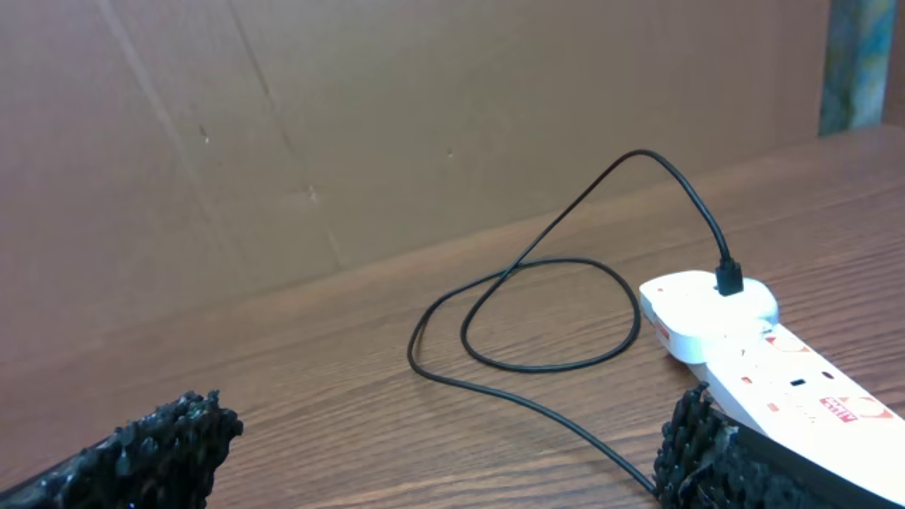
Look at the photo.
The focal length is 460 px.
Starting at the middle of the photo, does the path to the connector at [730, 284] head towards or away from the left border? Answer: Away from
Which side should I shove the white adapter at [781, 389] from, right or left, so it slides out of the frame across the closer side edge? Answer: Left
